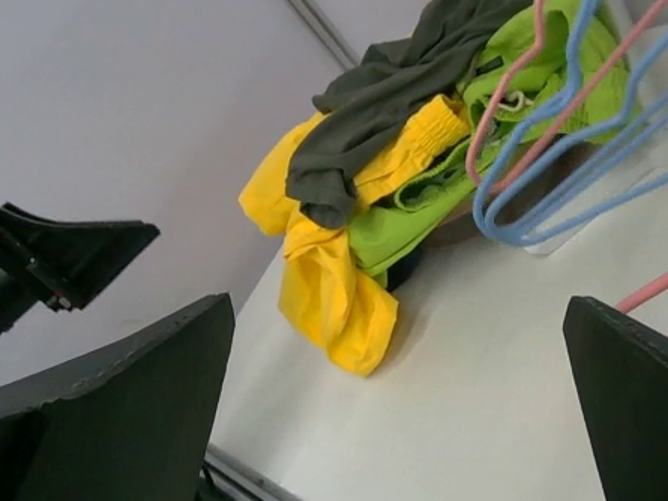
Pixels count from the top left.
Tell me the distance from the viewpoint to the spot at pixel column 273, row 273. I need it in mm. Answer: 1020
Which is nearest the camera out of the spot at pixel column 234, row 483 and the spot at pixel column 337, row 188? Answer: spot at pixel column 337, row 188
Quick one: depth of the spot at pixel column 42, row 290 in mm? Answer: 495
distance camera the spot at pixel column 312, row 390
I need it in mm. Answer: 790
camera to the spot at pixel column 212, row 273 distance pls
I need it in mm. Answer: 958
